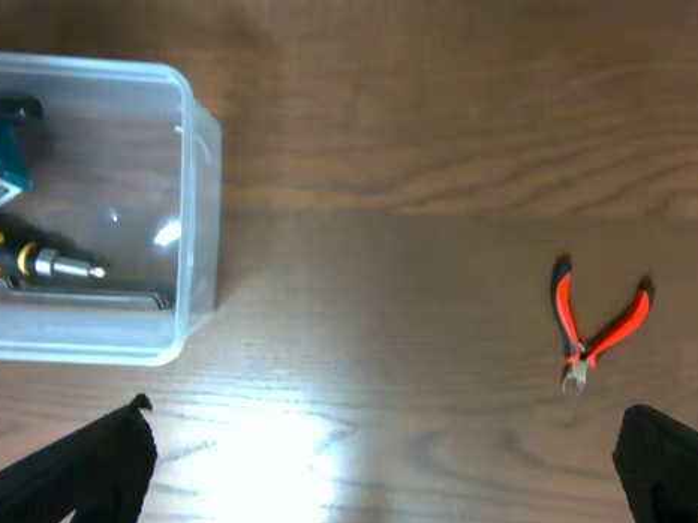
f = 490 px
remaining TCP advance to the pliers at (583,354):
26.5 centimetres
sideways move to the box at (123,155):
left 21.0 centimetres
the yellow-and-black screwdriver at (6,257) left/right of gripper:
left
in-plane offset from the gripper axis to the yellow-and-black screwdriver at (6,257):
left 29.0 centimetres / down 7.6 centimetres
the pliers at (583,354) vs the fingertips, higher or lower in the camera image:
higher
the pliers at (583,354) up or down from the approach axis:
down
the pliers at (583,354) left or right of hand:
right
